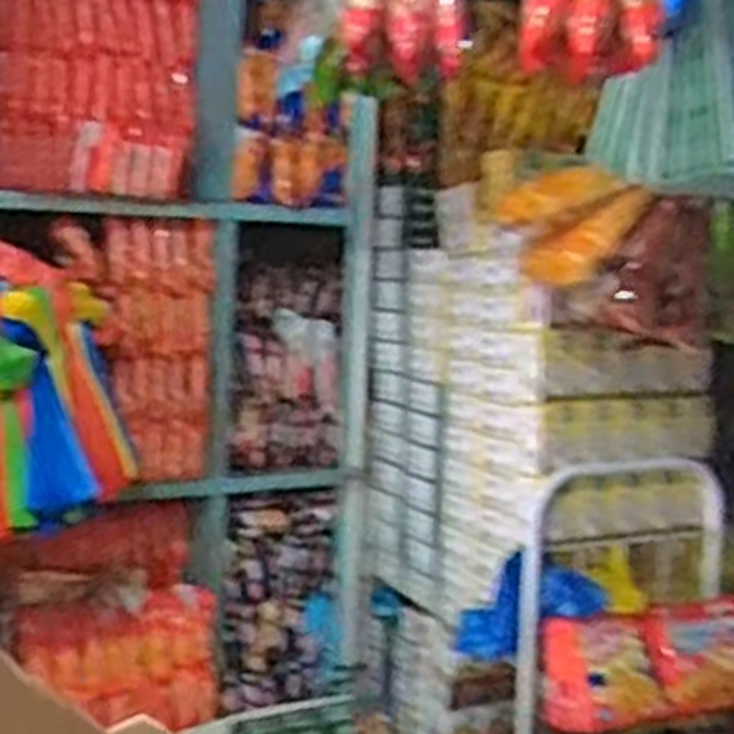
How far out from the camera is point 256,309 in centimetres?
172.3

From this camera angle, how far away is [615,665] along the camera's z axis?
4.447 ft

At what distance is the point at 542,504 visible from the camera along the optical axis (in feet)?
4.25

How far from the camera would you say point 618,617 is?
4.504 feet

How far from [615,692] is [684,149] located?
66.2 centimetres

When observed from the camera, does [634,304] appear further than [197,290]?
No

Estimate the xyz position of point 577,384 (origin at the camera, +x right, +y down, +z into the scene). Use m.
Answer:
(0.253, 0.021, 1.370)

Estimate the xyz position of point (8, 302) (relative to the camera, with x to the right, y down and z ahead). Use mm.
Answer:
(-405, -73, 1291)

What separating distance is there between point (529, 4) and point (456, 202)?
24.34 inches

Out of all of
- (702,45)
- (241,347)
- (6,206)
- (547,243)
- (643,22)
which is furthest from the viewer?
(241,347)

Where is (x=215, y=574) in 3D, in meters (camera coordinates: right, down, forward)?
(-0.224, 0.306, 1.699)

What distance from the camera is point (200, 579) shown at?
1697mm

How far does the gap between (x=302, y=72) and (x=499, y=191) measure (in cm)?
28.6

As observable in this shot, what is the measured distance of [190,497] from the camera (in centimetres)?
164.8

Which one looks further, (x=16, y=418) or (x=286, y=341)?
(x=286, y=341)

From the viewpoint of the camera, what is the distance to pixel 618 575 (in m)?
1.44

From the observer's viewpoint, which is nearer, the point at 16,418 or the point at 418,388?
the point at 16,418

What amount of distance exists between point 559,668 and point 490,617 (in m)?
0.11

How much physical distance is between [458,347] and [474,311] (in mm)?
53

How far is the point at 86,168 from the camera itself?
149.8cm

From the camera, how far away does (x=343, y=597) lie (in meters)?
1.74

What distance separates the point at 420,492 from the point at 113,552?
443 mm

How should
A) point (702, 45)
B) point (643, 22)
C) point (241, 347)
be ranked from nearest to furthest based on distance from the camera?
point (643, 22), point (702, 45), point (241, 347)
